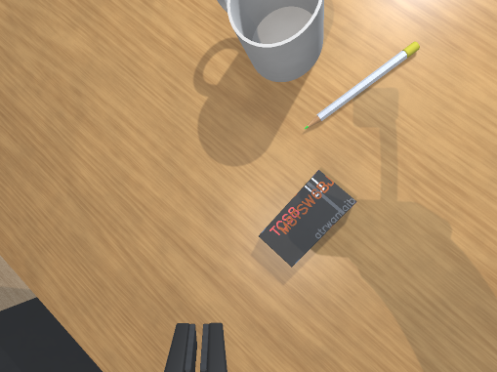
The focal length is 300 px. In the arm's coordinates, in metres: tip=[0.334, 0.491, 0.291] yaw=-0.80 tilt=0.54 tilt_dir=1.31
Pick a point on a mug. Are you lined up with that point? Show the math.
Mug: at (276, 22)
Where the gripper would land: (283, 233)
Error right in the picture ≈ -0.009 m
Error up in the picture ≈ 0.253 m
Picture right, in the arm's axes = (cos(yaw), sin(yaw)) = (cos(-0.80), sin(-0.80)) = (0.697, -0.717)
Picture up, in the arm's axes = (-sin(yaw), cos(yaw)) = (0.717, 0.697)
Move = error right × picture right + error up × picture up = -0.009 × (0.697, -0.717) + 0.253 × (0.717, 0.697) = (0.175, 0.183) m
New position = tip + move = (0.334, 0.491) + (0.175, 0.183) = (0.509, 0.674) m
Distance to move = √(0.175² + 0.183²) = 0.253 m
Lined up (within 0.02 m)? 0.253 ≥ 0.02, so no
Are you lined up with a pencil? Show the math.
Pencil: at (365, 83)
Where the gripper would land: (283, 233)
Error right in the picture ≈ 0.089 m
Error up in the picture ≈ 0.168 m
Picture right, in the arm's axes = (cos(yaw), sin(yaw)) = (cos(-0.80), sin(-0.80)) = (0.697, -0.717)
Picture up, in the arm's axes = (-sin(yaw), cos(yaw)) = (0.717, 0.697)
Move = error right × picture right + error up × picture up = 0.089 × (0.697, -0.717) + 0.168 × (0.717, 0.697) = (0.182, 0.053) m
New position = tip + move = (0.334, 0.491) + (0.182, 0.053) = (0.516, 0.544) m
Distance to move = √(0.182² + 0.053²) = 0.190 m
Lined up (within 0.02 m)? 0.190 ≥ 0.02, so no
